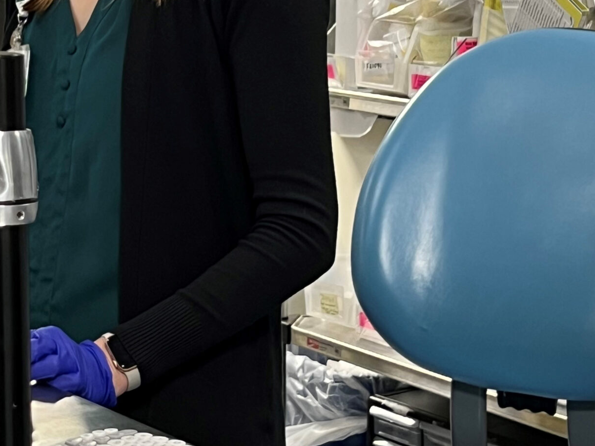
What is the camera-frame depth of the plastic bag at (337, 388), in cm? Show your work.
Edges: (285, 386), (375, 386)
Physical size across the view: about 16.6 cm
Size in pixels = 375 - 285 = 90 px
Focal length: about 1500 px
Distance from the camera = focal length * physical size / size in pixels = 1500 * 16.6 / 90 = 276.7 cm
